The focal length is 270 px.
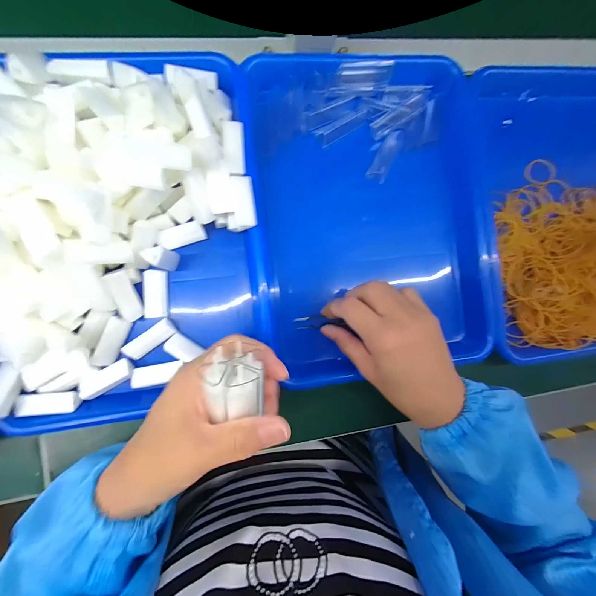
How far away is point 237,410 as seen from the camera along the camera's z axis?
172 mm

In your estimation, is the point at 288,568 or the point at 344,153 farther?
the point at 344,153

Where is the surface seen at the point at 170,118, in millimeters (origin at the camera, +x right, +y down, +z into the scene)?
(-104, -146, 219)

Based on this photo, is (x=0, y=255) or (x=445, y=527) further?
(x=445, y=527)

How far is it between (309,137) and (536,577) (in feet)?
1.412

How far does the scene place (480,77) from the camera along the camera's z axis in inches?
11.42

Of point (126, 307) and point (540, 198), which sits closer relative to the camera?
point (126, 307)

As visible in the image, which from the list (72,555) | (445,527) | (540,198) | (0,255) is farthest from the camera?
(540,198)

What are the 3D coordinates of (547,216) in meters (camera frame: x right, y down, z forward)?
(0.295, -0.097, 0.318)

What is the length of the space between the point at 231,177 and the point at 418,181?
8.08 inches

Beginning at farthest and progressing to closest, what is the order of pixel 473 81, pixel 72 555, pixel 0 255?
pixel 473 81, pixel 0 255, pixel 72 555

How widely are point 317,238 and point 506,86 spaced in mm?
277

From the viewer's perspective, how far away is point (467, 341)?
0.305m

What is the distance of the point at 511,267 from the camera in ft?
1.005

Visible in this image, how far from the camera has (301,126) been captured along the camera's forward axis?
0.285m

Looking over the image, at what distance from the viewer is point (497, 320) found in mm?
290

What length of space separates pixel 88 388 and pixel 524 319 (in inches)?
18.25

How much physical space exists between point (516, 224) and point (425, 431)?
0.256 meters

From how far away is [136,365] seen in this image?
263 mm

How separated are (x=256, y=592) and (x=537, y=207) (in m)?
0.448

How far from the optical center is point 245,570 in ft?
0.562

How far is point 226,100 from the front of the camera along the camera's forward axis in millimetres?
270

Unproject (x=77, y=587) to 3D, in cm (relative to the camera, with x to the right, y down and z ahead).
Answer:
(-13.7, 18.0, 16.8)
